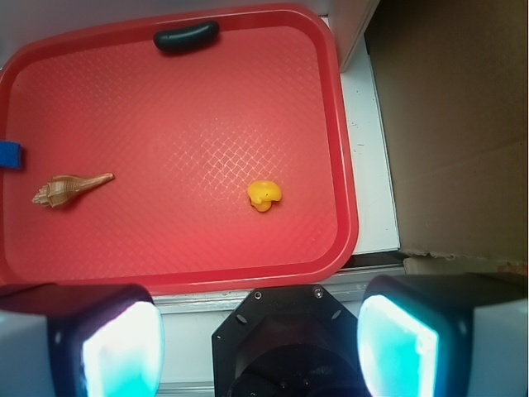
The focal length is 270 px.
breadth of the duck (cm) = 3.4
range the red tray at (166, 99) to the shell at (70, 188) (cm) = 14.4
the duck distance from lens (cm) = 28.1
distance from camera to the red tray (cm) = 30.7
